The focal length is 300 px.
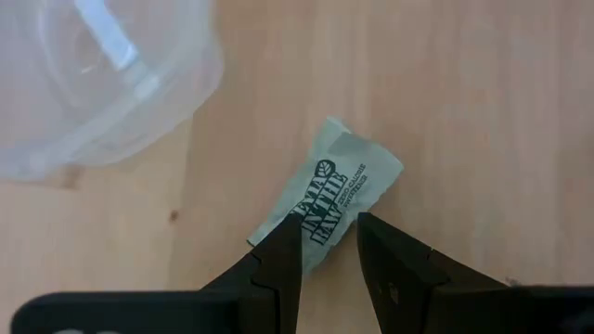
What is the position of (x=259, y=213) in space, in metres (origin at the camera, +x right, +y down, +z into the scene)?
(-0.015, 0.017, 0.116)

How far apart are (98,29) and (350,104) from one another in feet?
0.40

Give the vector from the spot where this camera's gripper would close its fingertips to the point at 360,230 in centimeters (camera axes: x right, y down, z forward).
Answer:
(1.0, 0.1, -0.9)

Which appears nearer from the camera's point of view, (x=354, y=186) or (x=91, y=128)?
(x=354, y=186)

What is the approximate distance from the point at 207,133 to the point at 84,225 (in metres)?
0.06

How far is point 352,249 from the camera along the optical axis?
0.11 m

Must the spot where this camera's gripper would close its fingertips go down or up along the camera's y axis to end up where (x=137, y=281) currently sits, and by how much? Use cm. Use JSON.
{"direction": "down", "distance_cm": 2.5}

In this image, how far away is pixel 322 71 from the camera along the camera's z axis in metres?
0.12

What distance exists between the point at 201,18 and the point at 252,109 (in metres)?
0.05

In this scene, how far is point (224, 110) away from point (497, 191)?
0.11 meters

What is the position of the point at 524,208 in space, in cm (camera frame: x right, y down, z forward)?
(8.1, 1.4, 10.6)

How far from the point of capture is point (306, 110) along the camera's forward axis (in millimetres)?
121

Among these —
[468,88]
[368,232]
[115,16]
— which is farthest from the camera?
[115,16]

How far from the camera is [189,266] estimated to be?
116 mm

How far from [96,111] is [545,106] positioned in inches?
7.18

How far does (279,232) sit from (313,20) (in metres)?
0.09

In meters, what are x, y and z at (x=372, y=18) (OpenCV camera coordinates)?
(0.030, -0.063, 0.124)

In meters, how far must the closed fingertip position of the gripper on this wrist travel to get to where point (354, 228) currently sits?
0.01

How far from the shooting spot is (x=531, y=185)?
10.7cm

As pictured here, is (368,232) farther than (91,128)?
No

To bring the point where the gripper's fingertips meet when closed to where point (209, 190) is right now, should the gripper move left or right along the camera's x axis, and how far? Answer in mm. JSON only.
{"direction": "left", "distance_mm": 46}

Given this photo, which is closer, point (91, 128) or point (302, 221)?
point (302, 221)

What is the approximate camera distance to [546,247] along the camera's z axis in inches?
4.07

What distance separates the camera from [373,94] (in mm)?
119

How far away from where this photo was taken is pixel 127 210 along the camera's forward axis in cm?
12.3

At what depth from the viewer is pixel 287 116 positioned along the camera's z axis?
0.399 ft

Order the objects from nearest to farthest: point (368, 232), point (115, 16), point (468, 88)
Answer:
point (368, 232), point (468, 88), point (115, 16)
